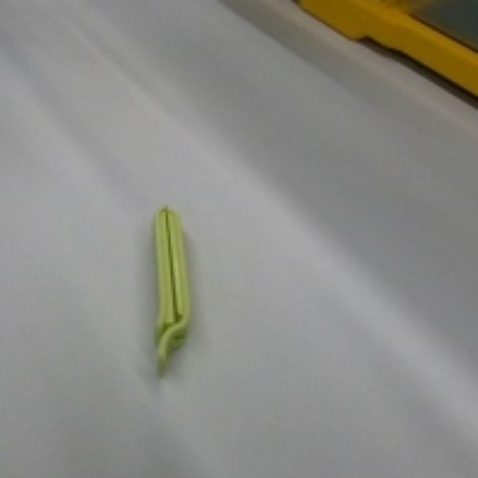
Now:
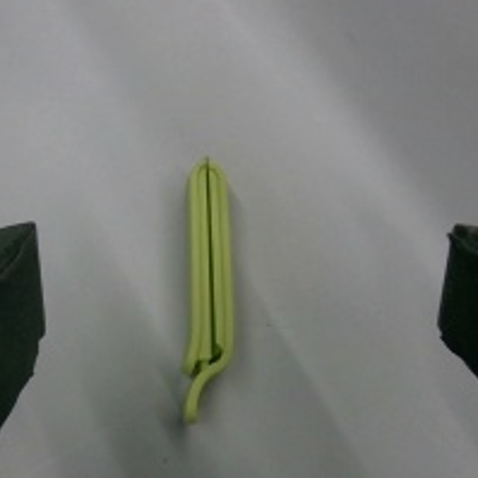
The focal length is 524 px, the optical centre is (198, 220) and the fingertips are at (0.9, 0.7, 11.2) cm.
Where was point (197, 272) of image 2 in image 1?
[161, 271]
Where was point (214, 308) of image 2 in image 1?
[175, 291]
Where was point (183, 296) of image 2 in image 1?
[153, 292]
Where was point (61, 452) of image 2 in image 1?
[48, 412]
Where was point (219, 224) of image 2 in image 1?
[176, 241]
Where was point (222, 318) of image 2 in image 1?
[181, 296]
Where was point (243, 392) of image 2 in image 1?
[204, 356]
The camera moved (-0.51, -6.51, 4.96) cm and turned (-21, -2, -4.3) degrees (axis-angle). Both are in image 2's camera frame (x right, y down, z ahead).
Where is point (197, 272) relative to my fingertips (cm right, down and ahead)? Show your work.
Same point in image 1: (161, 271)
Lens distortion: small
With the camera's turn undone = (161, 271) rotated by (21, 2, 4.3) degrees = (182, 73)
Shift in y = 73 - 272 = -199 px
Pixels from centre = 73 - 220 = -147 px
Depth = (focal length × move down - pixels from centre × move ahead) / shift = (524 × (-6.51) - (-147) × 4.96) / (-199) = (-3411.24 - (-729.12)) / (-199) = -2682.12 / (-199) = 13.5 cm
Right of the camera = (x - centre x) × depth / focal length = (197 - 198) × 13.5 / 524 = 0.0 cm
Down from the camera = (y - centre y) × depth / focal length = (272 - 220) × 13.5 / 524 = 1.3 cm
Offset = (right, down, depth) - fingertips = (0.0, 1.3, 13.5) - (0.9, 0.7, 11.2) = (-0.9, 0.6, 2.3) cm
Between the fingers? no
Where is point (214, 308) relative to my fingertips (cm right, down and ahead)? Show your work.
Same point in image 1: (175, 291)
Lens distortion: small
With the camera's turn undone = (175, 291) rotated by (21, 2, 4.3) degrees = (195, 95)
Shift in y = 95 - 308 = -213 px
Pixels from centre = 95 - 220 = -125 px
Depth = (focal length × move down - pixels from centre × move ahead) / shift = (524 × (-6.51) - (-125) × 4.96) / (-213) = (-3411.24 - (-620)) / (-213) = -2791.24 / (-213) = 13.1 cm
Right of the camera = (x - centre x) × depth / focal length = (214 - 198) × 13.1 / 524 = 0.4 cm
Down from the camera = (y - centre y) × depth / focal length = (308 - 220) × 13.1 / 524 = 2.2 cm
Offset = (right, down, depth) - fingertips = (0.4, 2.2, 13.1) - (0.9, 0.7, 11.2) = (-0.5, 1.5, 1.9) cm
Between the fingers? no
